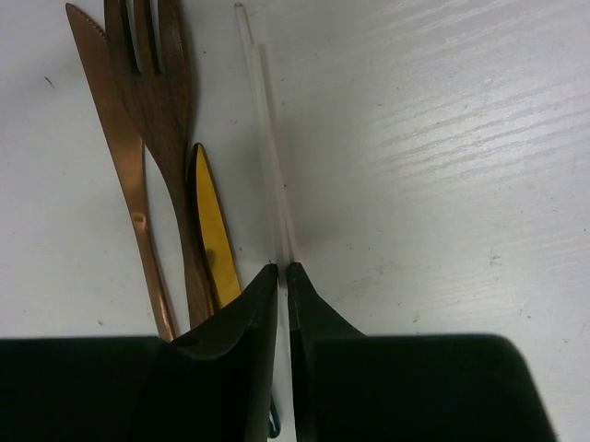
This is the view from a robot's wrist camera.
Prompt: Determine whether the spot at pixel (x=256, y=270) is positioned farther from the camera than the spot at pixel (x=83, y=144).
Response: yes

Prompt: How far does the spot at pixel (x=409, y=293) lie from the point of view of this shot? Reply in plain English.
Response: 15.8 cm.

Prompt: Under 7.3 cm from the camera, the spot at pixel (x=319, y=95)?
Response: no

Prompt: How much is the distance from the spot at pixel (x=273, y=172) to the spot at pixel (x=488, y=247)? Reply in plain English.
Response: My estimate is 8.7 cm.

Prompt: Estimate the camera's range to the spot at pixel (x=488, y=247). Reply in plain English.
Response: The spot at pixel (x=488, y=247) sits about 13.9 cm away.

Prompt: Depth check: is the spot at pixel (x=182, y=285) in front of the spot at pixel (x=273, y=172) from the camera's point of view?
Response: no

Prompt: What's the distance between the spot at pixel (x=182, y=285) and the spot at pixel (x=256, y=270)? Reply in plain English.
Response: About 3.9 cm, straight-line.

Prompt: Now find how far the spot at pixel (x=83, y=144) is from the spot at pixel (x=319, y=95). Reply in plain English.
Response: About 8.9 cm, straight-line.

